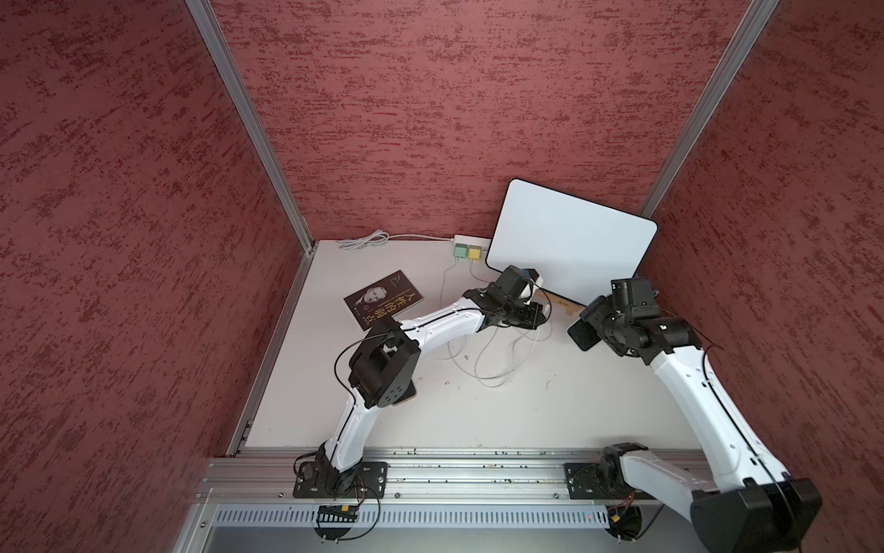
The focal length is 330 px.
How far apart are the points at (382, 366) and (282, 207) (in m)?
0.806
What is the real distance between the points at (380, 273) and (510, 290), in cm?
56.3
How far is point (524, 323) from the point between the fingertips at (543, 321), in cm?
10.4
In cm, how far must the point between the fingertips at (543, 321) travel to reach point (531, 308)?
10.5
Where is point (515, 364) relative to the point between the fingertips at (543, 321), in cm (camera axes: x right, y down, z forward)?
-6.2, 12.9, 5.6
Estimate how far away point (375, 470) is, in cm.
75.7
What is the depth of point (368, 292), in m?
1.073
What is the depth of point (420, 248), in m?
1.222
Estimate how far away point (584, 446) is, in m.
0.803
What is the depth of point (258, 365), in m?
0.972
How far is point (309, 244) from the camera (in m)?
1.245
